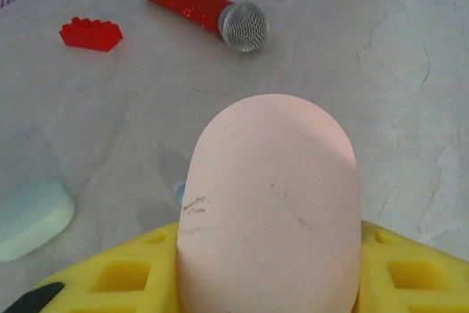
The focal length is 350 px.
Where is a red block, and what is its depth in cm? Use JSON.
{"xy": [91, 35], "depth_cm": 39.8}
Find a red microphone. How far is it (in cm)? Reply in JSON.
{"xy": [200, 2], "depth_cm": 39.5}
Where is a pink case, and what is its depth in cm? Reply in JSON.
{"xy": [271, 166], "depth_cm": 7.9}
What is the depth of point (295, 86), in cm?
33.2
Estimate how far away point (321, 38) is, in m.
0.39
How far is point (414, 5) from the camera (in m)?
0.42
